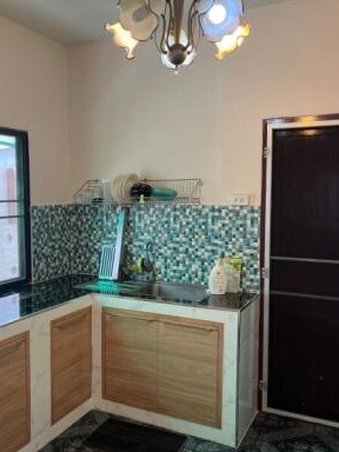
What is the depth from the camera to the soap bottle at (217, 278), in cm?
286.9
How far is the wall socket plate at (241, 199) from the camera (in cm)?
294.5
